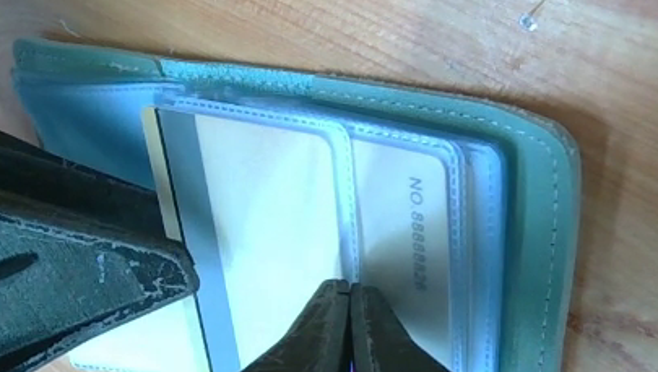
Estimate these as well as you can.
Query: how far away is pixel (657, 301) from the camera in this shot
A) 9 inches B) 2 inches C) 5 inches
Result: C)
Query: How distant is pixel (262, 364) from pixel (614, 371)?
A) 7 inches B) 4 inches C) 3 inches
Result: C)
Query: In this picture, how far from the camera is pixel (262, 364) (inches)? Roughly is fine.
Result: 4 inches.
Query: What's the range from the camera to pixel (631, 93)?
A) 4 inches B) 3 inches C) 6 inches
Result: A)
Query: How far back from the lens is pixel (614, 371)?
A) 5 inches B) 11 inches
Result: A)
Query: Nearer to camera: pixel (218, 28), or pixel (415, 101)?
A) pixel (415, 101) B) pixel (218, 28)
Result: A)
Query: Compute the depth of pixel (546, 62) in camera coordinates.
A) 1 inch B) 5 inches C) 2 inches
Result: B)
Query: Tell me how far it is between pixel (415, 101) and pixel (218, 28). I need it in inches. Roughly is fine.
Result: 2 inches.
